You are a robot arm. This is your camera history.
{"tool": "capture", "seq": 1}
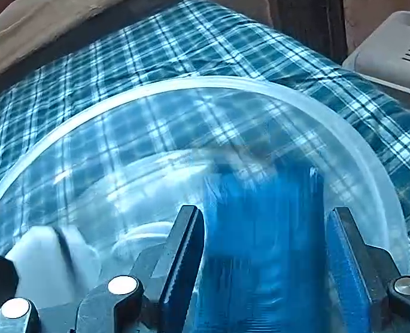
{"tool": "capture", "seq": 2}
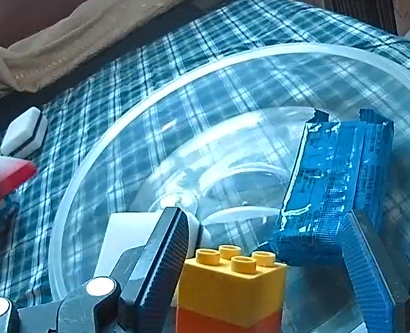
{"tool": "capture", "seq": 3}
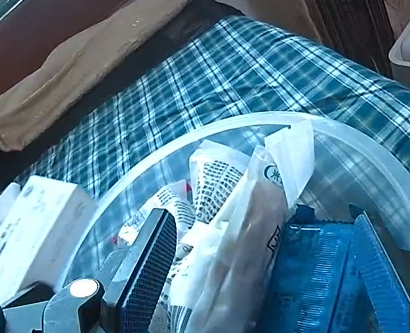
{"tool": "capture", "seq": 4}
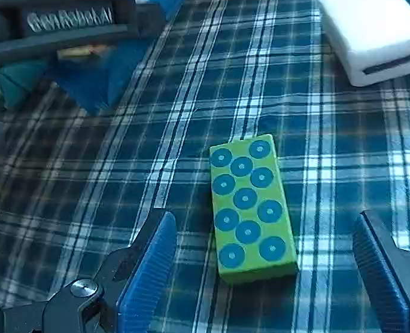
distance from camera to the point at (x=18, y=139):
242 mm
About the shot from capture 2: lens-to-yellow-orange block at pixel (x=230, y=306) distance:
127 mm
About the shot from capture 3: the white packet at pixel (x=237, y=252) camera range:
156 mm
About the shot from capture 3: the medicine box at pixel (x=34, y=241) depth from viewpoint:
180 mm
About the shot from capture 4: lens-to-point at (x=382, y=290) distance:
85 mm
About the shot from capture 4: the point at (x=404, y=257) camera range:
86 mm
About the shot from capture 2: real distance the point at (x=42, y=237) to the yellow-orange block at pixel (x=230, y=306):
202 mm
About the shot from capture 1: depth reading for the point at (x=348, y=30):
582 mm
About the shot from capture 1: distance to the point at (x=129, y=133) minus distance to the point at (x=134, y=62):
-76 mm
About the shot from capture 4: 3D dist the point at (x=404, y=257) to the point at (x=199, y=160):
116 mm
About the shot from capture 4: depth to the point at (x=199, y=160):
185 mm
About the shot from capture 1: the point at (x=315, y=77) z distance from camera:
233 mm
